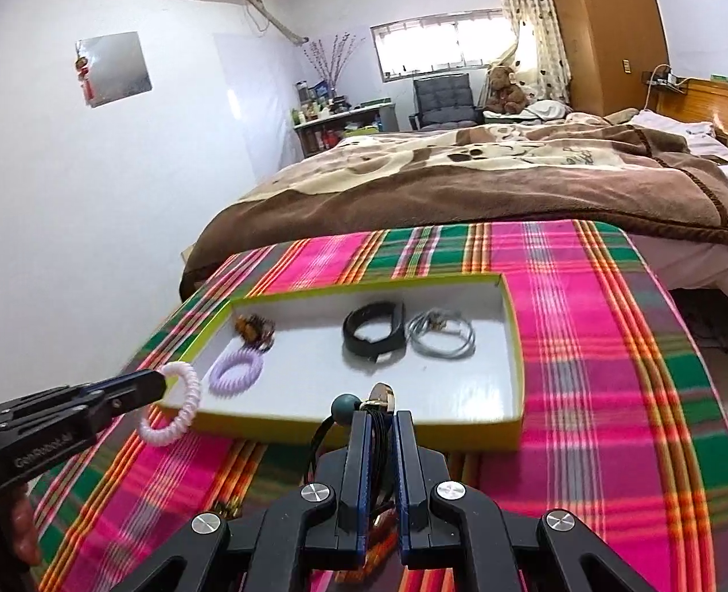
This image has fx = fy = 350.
What's the z-distance of the surface at <338, 155> from the camera in metres?
Approximately 1.34 m
In this image, which is closer: the surface at <164, 158> or the surface at <164, 487>?
The surface at <164, 487>
Kindly provide the distance between the surface at <244, 76> and the surface at <413, 394>. (Unit: metres)
Approximately 2.58 m
How far from the surface at <164, 158> is the surface at <586, 64> in metres?
Approximately 2.56 m
Tell me how far it is between the surface at <164, 487> and the surface at <338, 155>. (Unit: metres)
Approximately 1.34 m
The surface at <424, 84> is less than 5 m from camera, true?
Yep
Along the viewing direction, how far away is the surface at <413, 394> in metres?
Approximately 0.23 m
